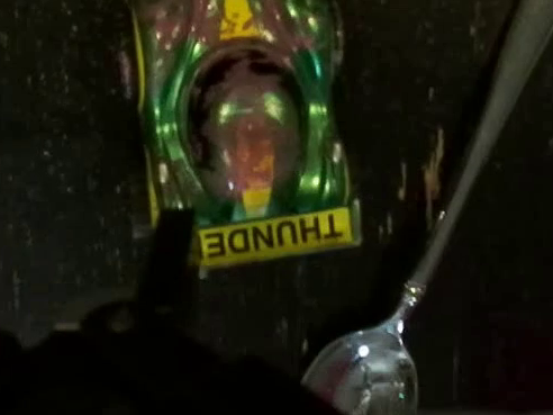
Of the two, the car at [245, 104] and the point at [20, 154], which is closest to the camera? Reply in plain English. Comparing how far the car at [245, 104] and the point at [20, 154] are from the camera, the nearer is the car at [245, 104].
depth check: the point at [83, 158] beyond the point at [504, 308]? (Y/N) N
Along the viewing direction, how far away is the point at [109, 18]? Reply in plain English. Seen from the camera, the point at [109, 18] lies at a depth of 0.230 m.
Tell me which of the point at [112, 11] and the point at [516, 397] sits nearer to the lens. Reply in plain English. Out of the point at [112, 11] and the point at [516, 397], closest to the camera is the point at [112, 11].
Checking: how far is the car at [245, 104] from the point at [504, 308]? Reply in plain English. As the crow flies, the car at [245, 104] to the point at [504, 308] is 0.133 m.
